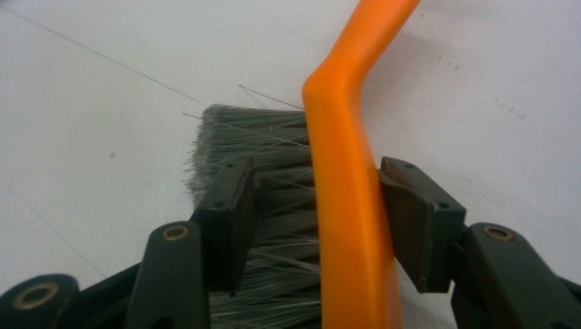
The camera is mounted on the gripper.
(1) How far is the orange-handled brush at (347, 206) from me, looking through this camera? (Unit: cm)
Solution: 8.4 cm
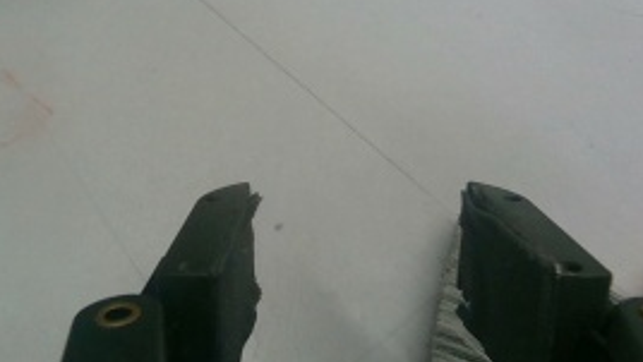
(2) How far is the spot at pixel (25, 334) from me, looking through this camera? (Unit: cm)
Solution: 15.3 cm
